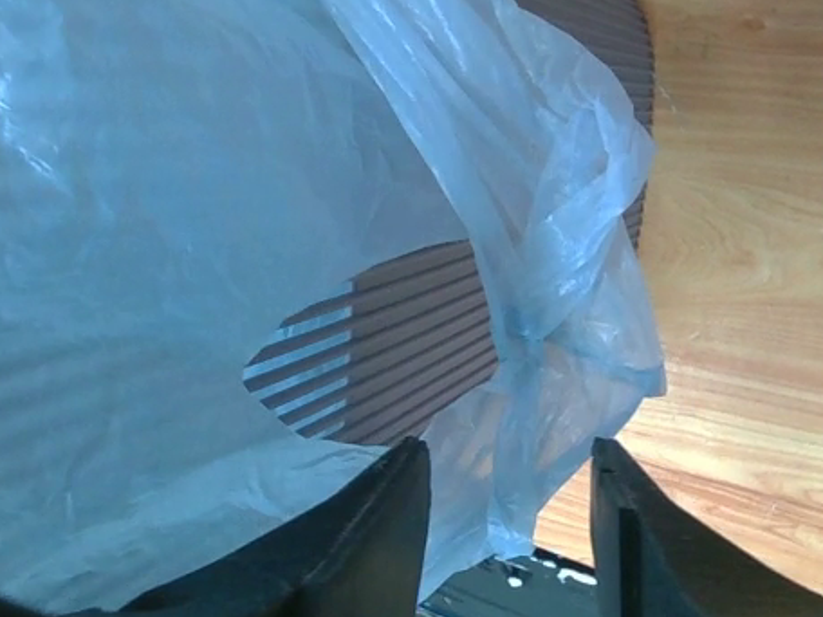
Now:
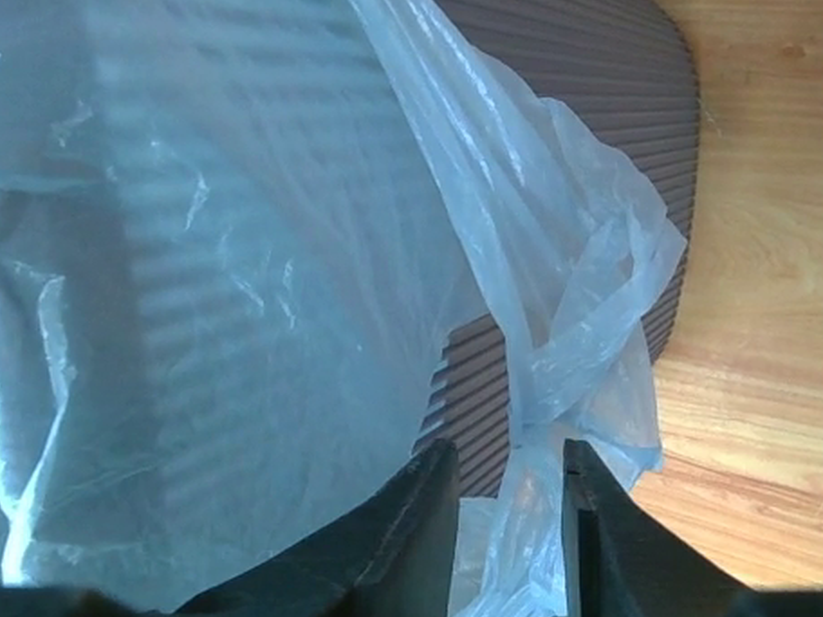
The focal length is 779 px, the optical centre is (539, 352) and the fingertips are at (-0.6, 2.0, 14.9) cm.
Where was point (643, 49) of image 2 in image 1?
[595, 12]
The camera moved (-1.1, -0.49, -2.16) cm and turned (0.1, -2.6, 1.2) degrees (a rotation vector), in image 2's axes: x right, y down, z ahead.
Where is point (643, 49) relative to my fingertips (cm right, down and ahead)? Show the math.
Same point in image 1: (595, 12)
Lens distortion: small
Without the rotation = (595, 12) rotated by (-0.1, 2.6, -1.2) degrees = (623, 11)
Disparity in y = 11 - 49 = -38 px
Pixels from centre = 11 - 352 = -341 px
Depth = (focal length · move down - pixels from centre · move ahead) / disparity = (779 · (-0.49) - (-341) · (-2.16)) / (-38) = (-381.71 - 736.56) / (-38) = -1118.27 / (-38) = 29.4 cm
Right of the camera = (x - centre x) · depth / focal length = (643 - 539) · 29.4 / 779 = 3.9 cm
Down from the camera = (y - centre y) · depth / focal length = (49 - 352) · 29.4 / 779 = -11.4 cm
From the fingertips = (right, down, depth) - fingertips = (3.9, -11.4, 29.4) - (-0.6, 2.0, 14.9) = (4.5, -13.4, 14.5) cm
Is that point where the fingertips would close? no
